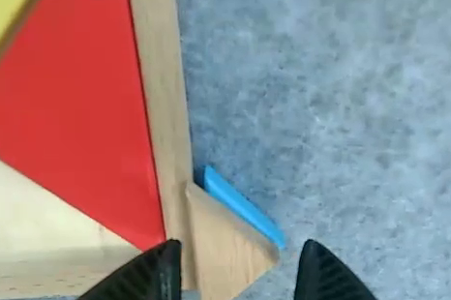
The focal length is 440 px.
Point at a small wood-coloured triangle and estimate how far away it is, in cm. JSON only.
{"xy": [223, 248], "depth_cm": 12.7}
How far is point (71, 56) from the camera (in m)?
0.10
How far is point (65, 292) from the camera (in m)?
0.14
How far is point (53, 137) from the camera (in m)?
0.11
